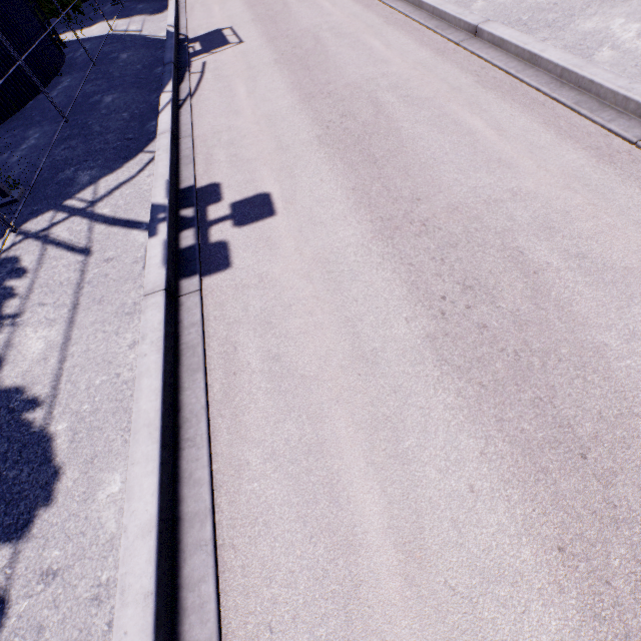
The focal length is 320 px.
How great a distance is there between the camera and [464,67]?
684 centimetres

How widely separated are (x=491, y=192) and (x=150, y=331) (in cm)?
505

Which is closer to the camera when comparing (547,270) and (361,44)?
(547,270)

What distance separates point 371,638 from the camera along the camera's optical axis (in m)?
2.35

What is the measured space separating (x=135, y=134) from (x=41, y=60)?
829 cm

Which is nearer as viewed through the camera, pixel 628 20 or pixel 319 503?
pixel 319 503

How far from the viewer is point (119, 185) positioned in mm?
7227

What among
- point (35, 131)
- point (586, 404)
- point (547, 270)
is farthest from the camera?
point (35, 131)

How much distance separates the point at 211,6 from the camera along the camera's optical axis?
581 inches

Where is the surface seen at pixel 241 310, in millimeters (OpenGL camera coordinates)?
(-1060, 128, -4320)

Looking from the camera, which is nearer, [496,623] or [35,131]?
[496,623]

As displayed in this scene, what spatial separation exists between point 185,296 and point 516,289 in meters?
4.27

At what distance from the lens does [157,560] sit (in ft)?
8.76

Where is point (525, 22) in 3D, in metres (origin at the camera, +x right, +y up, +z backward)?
(5.03, 7.32, -7.88)

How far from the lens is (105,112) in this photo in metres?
9.56

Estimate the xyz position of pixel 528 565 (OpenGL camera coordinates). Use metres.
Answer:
(1.56, -1.83, -2.40)

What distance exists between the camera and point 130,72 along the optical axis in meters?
11.8

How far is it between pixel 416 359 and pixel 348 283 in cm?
135

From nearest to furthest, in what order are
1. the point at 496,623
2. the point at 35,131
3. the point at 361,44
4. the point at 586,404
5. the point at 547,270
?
the point at 496,623 < the point at 586,404 < the point at 547,270 < the point at 361,44 < the point at 35,131

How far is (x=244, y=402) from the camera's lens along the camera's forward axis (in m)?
3.58

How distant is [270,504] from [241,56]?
12415 millimetres

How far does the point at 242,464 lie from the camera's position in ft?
10.5

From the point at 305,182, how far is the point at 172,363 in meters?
3.75
